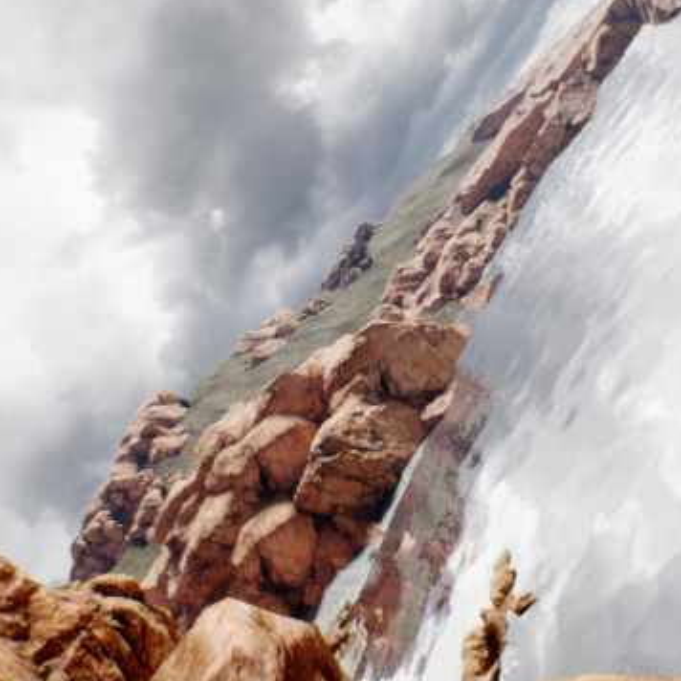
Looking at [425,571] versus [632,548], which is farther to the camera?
[425,571]

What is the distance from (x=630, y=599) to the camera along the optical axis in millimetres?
42028

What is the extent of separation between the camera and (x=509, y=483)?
69089mm

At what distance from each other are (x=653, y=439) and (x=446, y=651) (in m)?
29.3

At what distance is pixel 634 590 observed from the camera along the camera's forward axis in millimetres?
42180

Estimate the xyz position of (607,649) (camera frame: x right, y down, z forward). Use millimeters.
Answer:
(18152, 20628, 41569)

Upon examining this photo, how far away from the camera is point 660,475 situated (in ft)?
151

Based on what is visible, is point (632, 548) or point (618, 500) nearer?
point (632, 548)

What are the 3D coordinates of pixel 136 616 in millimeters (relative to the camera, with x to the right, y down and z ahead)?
(-15277, 20884, 49727)

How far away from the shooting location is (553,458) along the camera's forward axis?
63.1 meters

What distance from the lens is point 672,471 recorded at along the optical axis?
4514 centimetres

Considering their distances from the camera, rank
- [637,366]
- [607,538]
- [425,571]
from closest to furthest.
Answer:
[607,538] → [637,366] → [425,571]

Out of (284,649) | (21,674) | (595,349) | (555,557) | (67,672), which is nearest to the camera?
(284,649)

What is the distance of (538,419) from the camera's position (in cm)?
7162

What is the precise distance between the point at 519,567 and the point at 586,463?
1145 centimetres

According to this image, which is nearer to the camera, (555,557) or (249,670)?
(249,670)

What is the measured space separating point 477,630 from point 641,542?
56.7ft

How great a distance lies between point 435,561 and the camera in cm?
7588

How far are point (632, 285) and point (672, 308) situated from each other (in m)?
11.4

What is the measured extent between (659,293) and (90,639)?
2331 inches

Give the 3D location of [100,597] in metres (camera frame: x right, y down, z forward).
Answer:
(-18.42, 19.80, 50.82)

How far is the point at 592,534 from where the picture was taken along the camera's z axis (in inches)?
1966

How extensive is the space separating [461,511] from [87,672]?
4605cm
